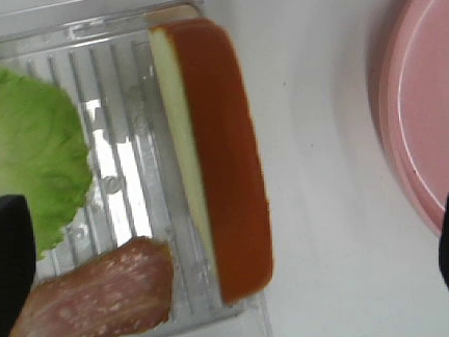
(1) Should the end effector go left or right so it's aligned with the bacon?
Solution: left
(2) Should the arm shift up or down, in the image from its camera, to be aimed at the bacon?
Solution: down
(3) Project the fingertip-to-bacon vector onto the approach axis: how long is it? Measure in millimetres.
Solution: 125 millimeters
